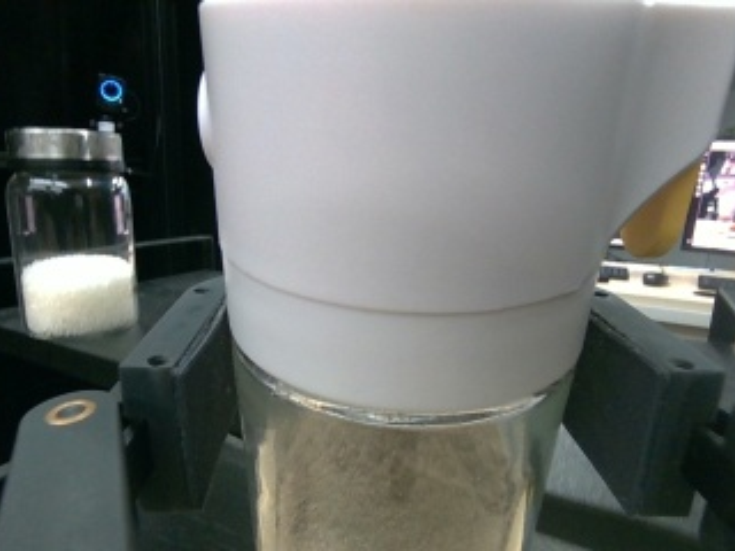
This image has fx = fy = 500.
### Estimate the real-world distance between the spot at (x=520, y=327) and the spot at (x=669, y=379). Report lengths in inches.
1.0

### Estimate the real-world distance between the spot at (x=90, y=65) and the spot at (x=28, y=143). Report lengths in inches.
49.8

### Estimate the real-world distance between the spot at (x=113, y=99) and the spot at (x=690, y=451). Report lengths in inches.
57.2

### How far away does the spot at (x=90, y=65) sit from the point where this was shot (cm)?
122.9

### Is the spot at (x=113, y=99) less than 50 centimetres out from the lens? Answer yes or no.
No.

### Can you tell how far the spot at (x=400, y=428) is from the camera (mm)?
64

